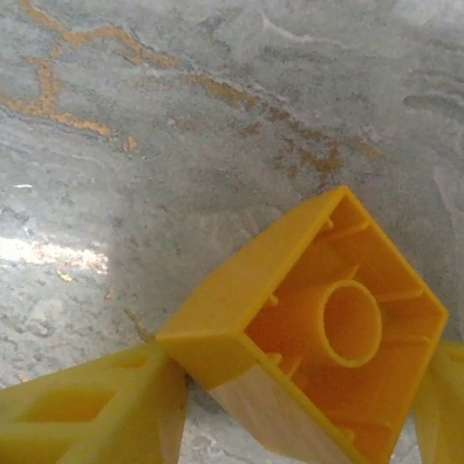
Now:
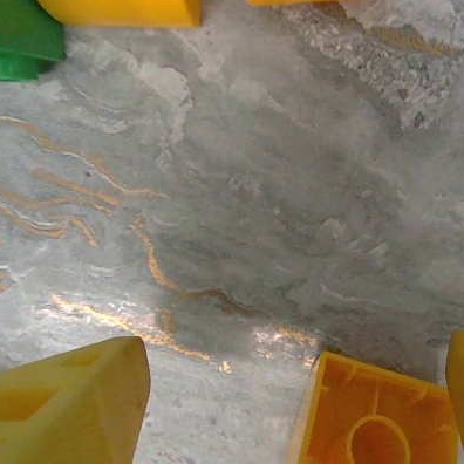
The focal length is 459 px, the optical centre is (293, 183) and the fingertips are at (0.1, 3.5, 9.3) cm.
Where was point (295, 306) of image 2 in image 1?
[227, 50]
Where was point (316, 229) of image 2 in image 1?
out of view
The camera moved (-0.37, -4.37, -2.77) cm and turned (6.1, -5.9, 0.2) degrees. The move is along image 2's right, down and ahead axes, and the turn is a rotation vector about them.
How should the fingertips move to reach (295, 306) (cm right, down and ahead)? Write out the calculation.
Same point in image 1: (227, 50)
Lens distortion: small
Corrected for the turn = (227, 50) rotated by (-6.1, 5.9, -0.2) degrees = (275, 103)
Parallax in y = 103 − 306 = -203 px
Pixels from centre = 103 − 183 = -80 px
Depth = (focal length × move down − pixels from centre × move ahead) ÷ parallax = (459 × (-4.37) − (-80) × (-2.77)) ÷ (-203) = (-2005.83 − 221.6) ÷ (-203) = -2227.43 ÷ (-203) = 11.0 cm
Right of the camera = (x − centre x) × depth ÷ focal length = (295 − 293) × 11.0 ÷ 459 = 0.0 cm
Down from the camera = (y − centre y) × depth ÷ focal length = (306 − 183) × 11.0 ÷ 459 = 2.9 cm
Offset = (right, down, depth) − fingertips = (0.0, 2.9, 11.0) − (0.1, 3.5, 9.3) = (-0.1, -0.6, 1.7) cm
Would closing now pinch that exact spot? no
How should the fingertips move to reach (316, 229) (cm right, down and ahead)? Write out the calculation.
Same point in image 1: out of view, so can't triangulate
Estimated depth ≈ 10.6 cm
Right of the camera = (x − centre x) × depth ÷ focal length = (316 − 293) × 10.6 ÷ 459 = 0.5 cm
Down from the camera = (y − centre y) × depth ÷ focal length = (229 − 183) × 10.6 ÷ 459 = 1.1 cm
Offset = (right, down, depth) − fingertips = (0.5, 1.1, 10.6) − (0.1, 3.5, 9.3) = (0.4, -2.4, 1.3) cm
Would closing now pinch that exact spot? no
